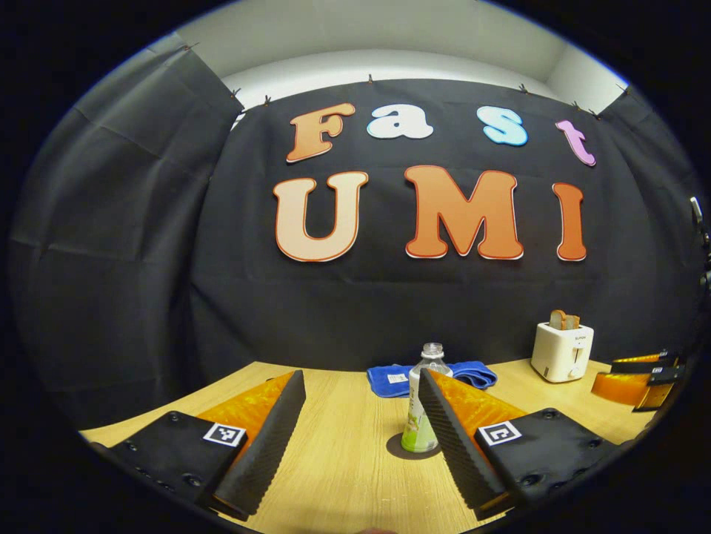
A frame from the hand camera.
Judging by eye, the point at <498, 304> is 58.9 centimeters from the camera.
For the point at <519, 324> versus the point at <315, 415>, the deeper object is the point at <519, 324>.
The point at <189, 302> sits 68.0 centimeters from the camera.
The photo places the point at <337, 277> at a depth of 63.7 centimeters.
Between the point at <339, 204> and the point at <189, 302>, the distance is 64.4 centimeters.
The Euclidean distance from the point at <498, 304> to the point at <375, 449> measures 54.0 centimeters.
